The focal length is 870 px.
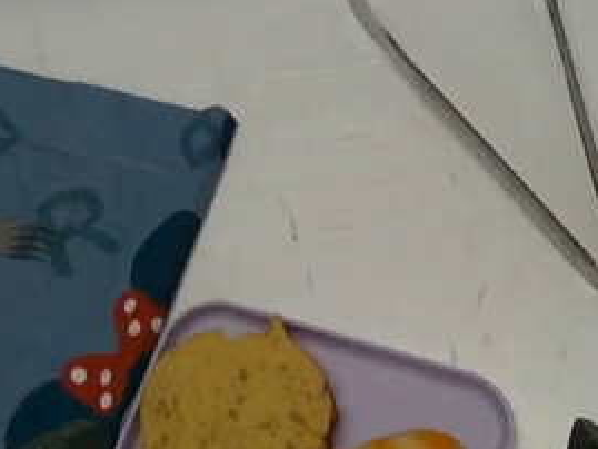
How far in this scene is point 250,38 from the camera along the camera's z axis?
0.62m

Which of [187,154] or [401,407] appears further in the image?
[187,154]

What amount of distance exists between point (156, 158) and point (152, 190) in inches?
0.89

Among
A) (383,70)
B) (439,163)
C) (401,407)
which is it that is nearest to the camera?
(401,407)

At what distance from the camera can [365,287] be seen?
1.746 ft

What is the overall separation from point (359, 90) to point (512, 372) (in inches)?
8.45

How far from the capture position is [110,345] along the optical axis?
0.55 meters

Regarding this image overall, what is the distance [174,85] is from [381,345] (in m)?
0.24

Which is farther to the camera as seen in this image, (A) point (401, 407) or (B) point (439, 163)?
(B) point (439, 163)

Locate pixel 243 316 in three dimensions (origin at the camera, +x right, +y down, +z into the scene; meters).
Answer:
(-0.033, 0.057, 0.535)

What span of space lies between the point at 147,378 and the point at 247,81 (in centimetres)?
21.2

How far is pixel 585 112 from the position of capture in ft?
1.80

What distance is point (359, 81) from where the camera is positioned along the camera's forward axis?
0.59 meters

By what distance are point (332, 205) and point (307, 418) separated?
144 mm

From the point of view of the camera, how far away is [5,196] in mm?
607

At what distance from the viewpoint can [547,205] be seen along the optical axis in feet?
1.74

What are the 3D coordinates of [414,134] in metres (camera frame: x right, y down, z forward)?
(0.075, -0.057, 0.568)

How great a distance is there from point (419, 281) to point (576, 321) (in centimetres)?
9.7

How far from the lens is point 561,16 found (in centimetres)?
57.9

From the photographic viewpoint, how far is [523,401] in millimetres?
484

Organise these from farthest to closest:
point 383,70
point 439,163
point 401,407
1. point 383,70
2. point 439,163
3. point 401,407

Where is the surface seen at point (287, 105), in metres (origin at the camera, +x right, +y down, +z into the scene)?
(-0.006, -0.077, 0.595)
